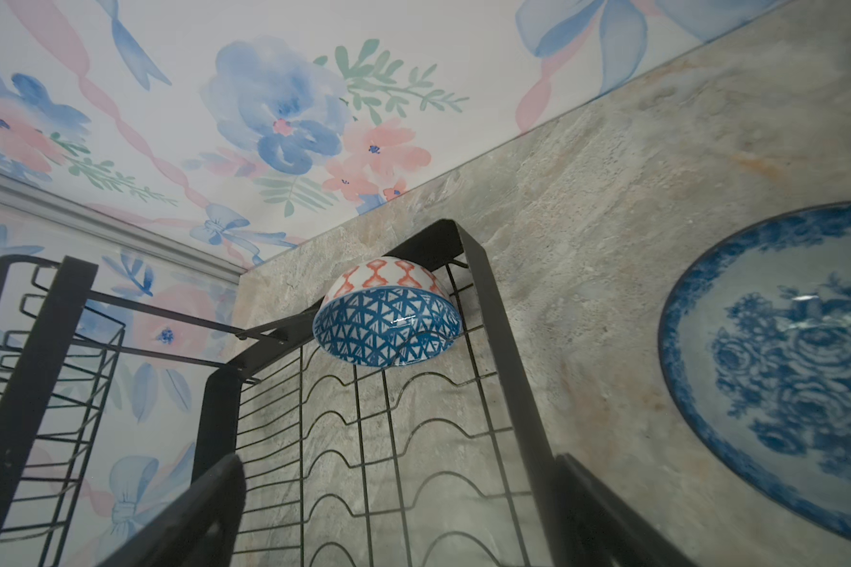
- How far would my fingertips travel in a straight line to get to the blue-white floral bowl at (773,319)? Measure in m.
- 0.21 meters.
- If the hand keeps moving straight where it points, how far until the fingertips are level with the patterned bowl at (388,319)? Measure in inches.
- 7 inches.
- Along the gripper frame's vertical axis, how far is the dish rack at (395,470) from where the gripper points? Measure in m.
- 0.18 meters down.
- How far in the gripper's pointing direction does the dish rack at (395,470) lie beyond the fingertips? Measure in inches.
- 5 inches.
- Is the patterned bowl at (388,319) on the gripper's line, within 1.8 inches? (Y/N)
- N.
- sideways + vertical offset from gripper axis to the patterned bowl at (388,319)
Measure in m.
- 0.01 meters to the left, 0.06 meters down.
